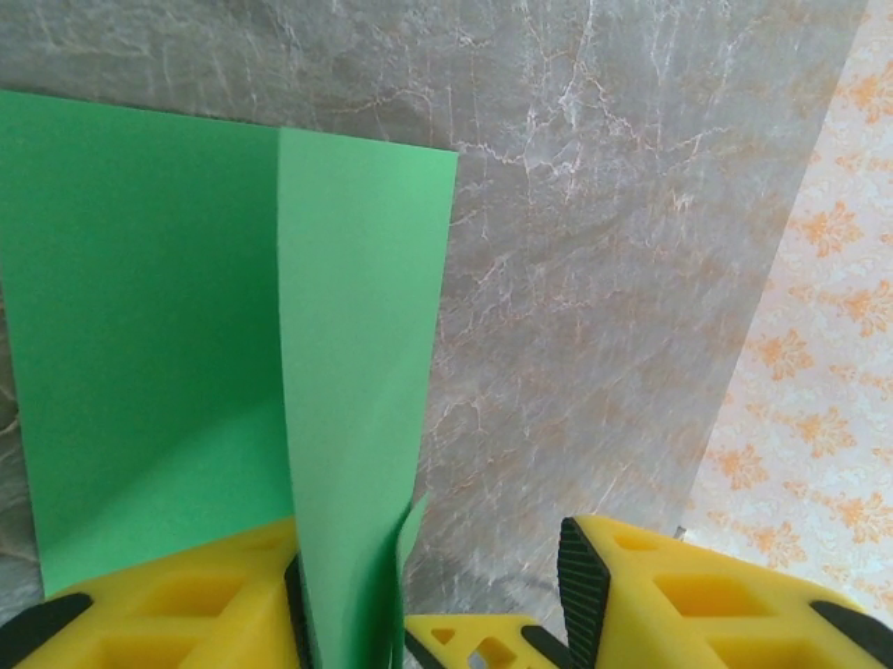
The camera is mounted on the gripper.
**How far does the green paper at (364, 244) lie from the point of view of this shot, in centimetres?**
About 11.7 centimetres

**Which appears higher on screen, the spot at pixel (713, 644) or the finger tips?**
The finger tips

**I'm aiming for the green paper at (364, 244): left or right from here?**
Left

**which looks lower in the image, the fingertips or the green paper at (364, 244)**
The fingertips

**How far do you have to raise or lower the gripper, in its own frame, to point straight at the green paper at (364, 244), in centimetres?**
Up by 3.9 centimetres

